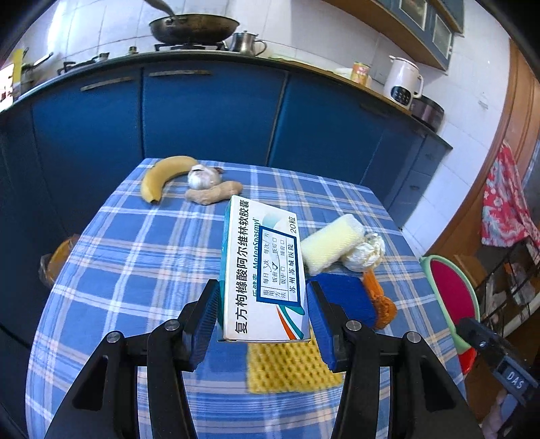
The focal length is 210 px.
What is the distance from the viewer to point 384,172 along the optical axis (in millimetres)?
861

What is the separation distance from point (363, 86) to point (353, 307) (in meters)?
0.688

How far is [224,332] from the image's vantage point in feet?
0.290

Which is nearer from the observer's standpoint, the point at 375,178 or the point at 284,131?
the point at 284,131

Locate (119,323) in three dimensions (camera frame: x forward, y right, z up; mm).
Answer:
(151, -141, -89)

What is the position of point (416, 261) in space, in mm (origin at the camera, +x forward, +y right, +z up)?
(306, 276, -55)

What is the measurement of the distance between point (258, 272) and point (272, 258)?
13mm

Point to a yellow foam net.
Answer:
(290, 365)

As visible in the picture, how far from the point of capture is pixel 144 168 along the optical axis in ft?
1.188

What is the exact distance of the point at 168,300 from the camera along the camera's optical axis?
7.32 inches

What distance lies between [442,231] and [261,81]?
1.432m

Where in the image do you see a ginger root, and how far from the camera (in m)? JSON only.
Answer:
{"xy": [213, 194], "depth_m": 0.303}

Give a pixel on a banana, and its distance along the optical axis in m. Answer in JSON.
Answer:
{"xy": [162, 176], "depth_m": 0.308}

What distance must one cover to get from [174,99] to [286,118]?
0.317m

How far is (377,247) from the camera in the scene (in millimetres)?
242

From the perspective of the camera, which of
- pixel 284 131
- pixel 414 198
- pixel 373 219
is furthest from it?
pixel 414 198

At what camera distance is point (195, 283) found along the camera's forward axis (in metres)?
0.208

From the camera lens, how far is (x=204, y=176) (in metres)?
0.314

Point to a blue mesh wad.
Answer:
(344, 297)

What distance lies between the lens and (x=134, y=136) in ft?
1.408

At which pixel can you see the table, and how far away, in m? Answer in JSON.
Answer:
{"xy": [128, 270], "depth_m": 0.196}

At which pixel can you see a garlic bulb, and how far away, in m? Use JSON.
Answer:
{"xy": [201, 176], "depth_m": 0.313}

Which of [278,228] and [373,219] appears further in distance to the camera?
[373,219]
